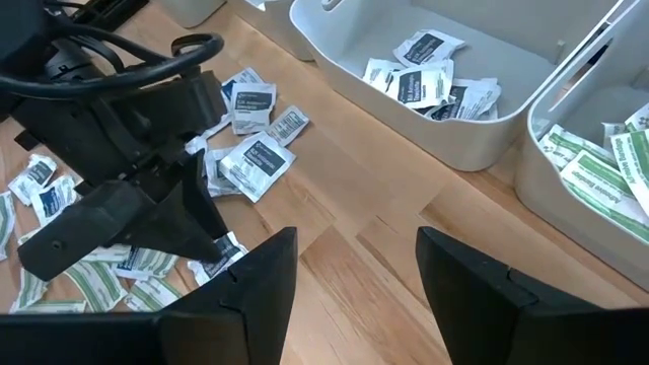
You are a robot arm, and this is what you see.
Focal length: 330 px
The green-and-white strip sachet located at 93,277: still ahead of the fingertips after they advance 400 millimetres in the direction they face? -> no
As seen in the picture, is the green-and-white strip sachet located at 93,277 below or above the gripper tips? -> below
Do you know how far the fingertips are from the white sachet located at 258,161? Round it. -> ~21 centimetres
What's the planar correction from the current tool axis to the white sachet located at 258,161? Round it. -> 8 centimetres left, 3 centimetres down
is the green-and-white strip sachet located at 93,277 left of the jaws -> yes
